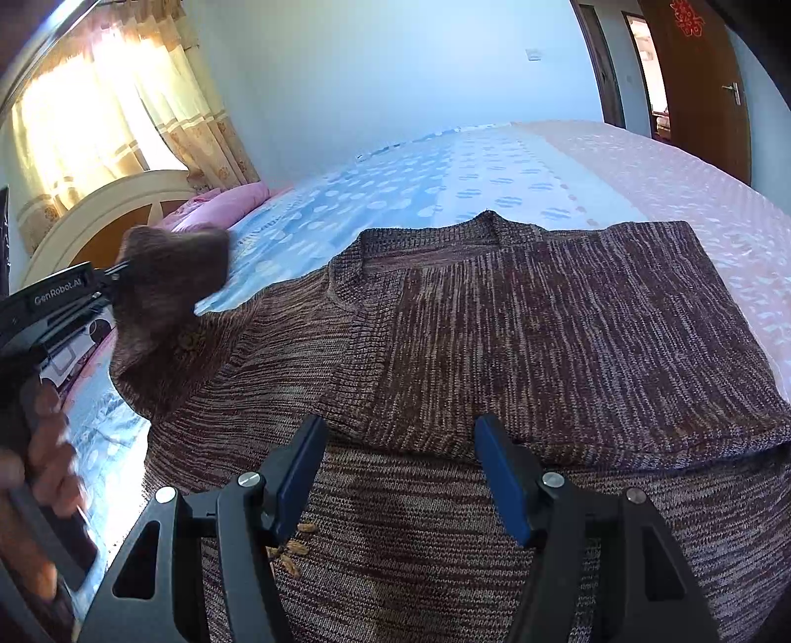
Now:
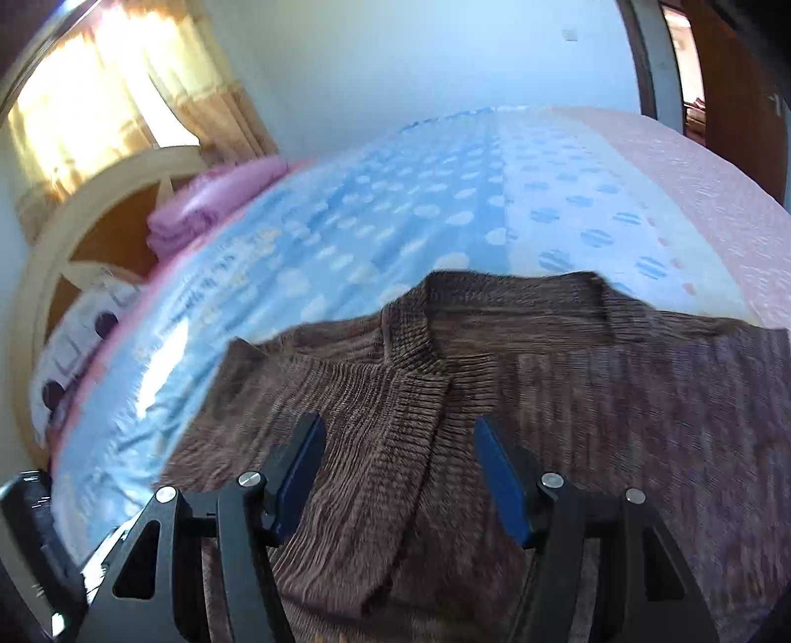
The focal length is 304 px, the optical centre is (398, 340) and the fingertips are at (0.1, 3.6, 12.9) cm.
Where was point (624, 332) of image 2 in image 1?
[511, 243]
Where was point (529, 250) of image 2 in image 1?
[450, 215]
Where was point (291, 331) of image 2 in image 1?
[262, 289]
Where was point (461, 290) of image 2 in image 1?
[389, 242]
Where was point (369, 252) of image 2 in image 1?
[329, 237]
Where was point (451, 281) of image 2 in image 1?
[381, 236]
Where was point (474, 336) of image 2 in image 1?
[396, 266]
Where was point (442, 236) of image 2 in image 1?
[385, 217]
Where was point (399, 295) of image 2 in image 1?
[343, 250]
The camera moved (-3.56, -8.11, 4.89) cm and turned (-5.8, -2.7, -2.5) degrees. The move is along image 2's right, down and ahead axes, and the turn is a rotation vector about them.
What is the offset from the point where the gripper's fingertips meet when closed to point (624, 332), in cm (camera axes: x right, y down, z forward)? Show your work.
In image 1: (511, 243)
Lens distortion: too large to triangulate
Depth by eye ≈ 13.8 cm
Right of the camera ≈ 12.8 cm
Down from the camera ≈ -0.4 cm
Offset = (right, down, depth) - fingertips = (12.8, -0.4, 13.8) - (0.1, 3.6, 12.9) = (12.7, -4.0, 0.9) cm
Would closing now pinch that exact spot? no
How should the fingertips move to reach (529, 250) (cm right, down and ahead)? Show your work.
In image 1: (450, 215)
Lens distortion: large, but it mostly cancels out here
With the camera's turn undone = (450, 215) rotated by (5.8, 2.7, 2.5) degrees = (474, 179)
Disparity in y = 179 - 250 = -71 px
Pixels from centre = 179 - 340 = -161 px
Depth = (focal length × move down - pixels from centre × move ahead) / disparity = (304 × (-8.11) - (-161) × 4.89) / (-71) = (-2465.44 - (-787.29)) / (-71) = -1678.15 / (-71) = 23.6 cm
Right of the camera ≈ 11.3 cm
Down from the camera ≈ -7.8 cm
Offset = (right, down, depth) - fingertips = (11.3, -7.8, 23.6) - (0.1, 3.6, 12.9) = (11.2, -11.4, 10.7) cm
Would closing now pinch that exact spot? no
